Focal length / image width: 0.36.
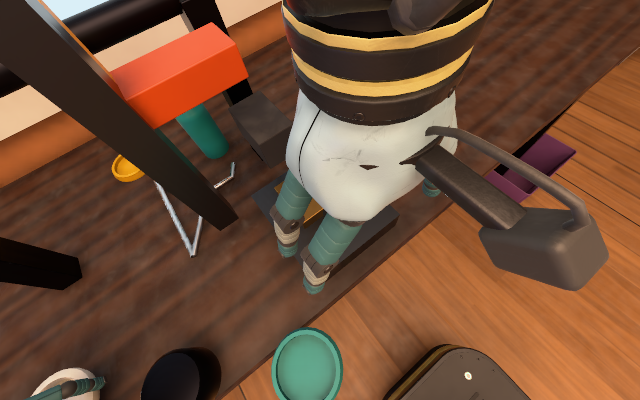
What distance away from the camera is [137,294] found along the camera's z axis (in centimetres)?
45.4

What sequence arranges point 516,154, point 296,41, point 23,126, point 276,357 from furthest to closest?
1. point 516,154
2. point 23,126
3. point 276,357
4. point 296,41

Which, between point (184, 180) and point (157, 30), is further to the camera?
point (157, 30)

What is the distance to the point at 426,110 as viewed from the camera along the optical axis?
0.077 m

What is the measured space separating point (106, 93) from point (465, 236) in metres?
1.360

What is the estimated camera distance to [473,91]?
59.4cm

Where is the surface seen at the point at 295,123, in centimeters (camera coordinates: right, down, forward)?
(-1.0, -3.1, 10.2)

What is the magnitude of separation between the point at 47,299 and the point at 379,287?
3.467ft

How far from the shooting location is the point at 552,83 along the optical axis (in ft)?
1.899

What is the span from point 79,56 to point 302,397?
449 mm

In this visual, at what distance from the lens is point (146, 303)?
445 mm

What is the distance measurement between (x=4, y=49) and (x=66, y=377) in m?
0.436

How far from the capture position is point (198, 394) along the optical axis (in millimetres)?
325

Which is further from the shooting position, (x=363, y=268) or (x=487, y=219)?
(x=363, y=268)

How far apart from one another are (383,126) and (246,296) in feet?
1.388

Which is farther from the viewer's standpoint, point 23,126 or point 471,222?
point 471,222

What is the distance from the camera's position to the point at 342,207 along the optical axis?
110mm

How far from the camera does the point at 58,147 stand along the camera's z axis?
0.637 metres

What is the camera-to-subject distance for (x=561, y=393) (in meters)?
0.912

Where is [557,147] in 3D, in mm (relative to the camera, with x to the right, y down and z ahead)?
(1108, -245, 1167)

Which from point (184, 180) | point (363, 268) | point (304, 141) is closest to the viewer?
point (304, 141)

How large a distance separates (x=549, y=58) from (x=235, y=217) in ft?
2.720

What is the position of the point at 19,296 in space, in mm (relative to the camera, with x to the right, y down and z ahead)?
(-573, 184, 477)
